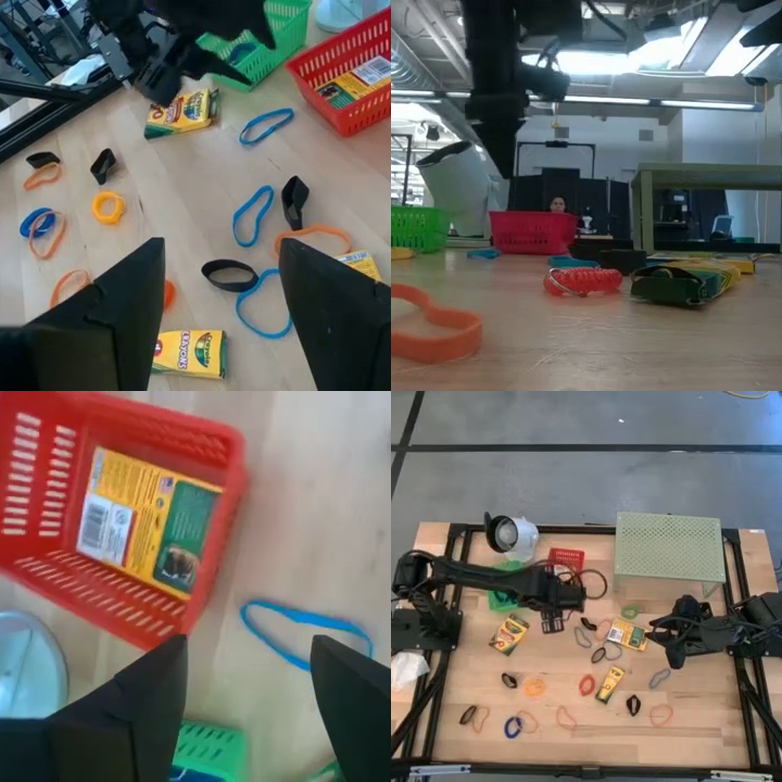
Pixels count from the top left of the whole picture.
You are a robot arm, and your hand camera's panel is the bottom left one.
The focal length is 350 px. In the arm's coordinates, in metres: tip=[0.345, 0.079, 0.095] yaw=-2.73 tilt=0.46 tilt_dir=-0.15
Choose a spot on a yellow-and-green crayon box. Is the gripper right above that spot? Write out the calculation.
Yellow-and-green crayon box: at (145, 519)
Going straight down, the gripper lands at: (303, 604)
Gap right in the picture ≈ -0.095 m
Gap up in the picture ≈ 0.051 m
Picture right, in the arm's axes = (cos(yaw), sin(yaw)) = (cos(-2.73), sin(-2.73)) = (-0.916, -0.400)
Picture up, in the arm's axes = (-sin(yaw), cos(yaw)) = (0.400, -0.916)
Move = gap right × picture right + gap up × picture up = -0.095 × (-0.916, -0.400) + 0.051 × (0.400, -0.916) = (0.107, -0.009) m
Target = tip + move = (0.345, 0.079) + (0.107, -0.009) = (0.452, 0.070) m
Distance to move = √(0.107² + (-0.009)²) = 0.107 m
Lined up (within 0.02 m)? 0.107 ≥ 0.02, so no
